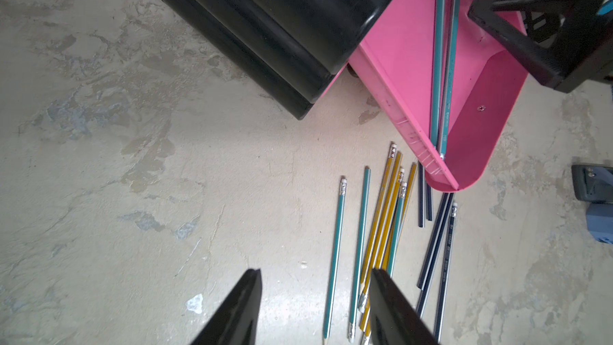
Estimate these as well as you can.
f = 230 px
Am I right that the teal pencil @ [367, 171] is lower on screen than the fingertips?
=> no
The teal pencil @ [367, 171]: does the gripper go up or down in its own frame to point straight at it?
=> down
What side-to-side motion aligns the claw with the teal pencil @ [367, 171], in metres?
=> right by 0.061 metres
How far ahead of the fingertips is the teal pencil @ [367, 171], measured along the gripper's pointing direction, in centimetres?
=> about 18.8 centimetres
